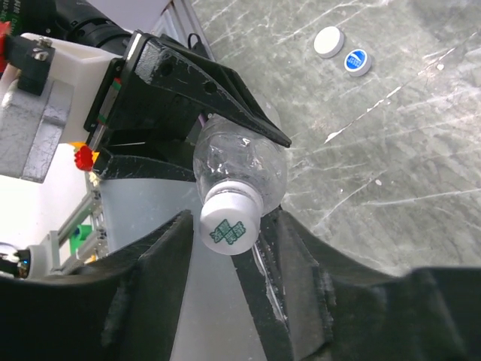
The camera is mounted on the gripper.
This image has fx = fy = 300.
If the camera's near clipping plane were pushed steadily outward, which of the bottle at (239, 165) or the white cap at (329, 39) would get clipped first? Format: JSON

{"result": "the bottle"}

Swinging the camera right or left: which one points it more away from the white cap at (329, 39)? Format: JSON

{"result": "left"}

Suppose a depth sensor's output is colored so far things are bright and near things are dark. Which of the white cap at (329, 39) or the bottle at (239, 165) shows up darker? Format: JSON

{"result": "the bottle"}

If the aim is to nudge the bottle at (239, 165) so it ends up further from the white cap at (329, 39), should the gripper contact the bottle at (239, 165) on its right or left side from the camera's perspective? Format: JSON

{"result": "right"}

